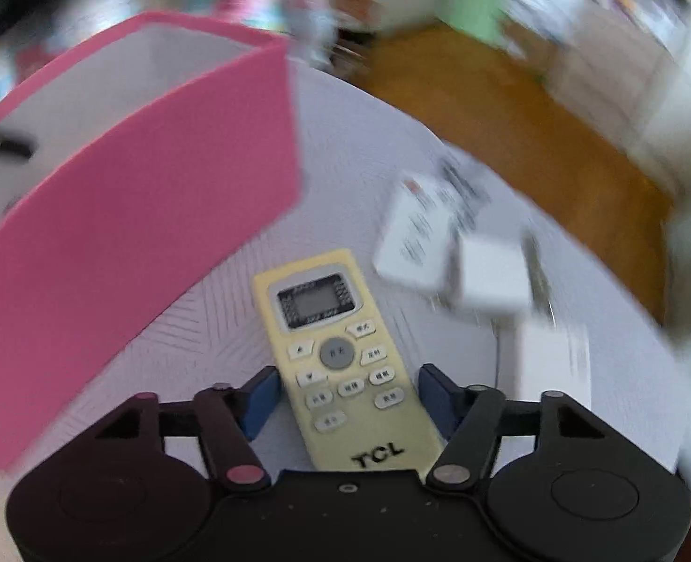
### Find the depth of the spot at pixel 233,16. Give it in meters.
The camera is 0.714 meters from the spot at pixel 233,16.

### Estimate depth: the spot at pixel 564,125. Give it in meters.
I'd estimate 1.258 meters.

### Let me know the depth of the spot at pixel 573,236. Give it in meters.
Close to 0.986 meters.

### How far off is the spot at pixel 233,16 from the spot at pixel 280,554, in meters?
Around 1.060 meters.

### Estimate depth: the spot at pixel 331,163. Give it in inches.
9.6 inches from the camera.

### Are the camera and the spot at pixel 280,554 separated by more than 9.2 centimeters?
nope

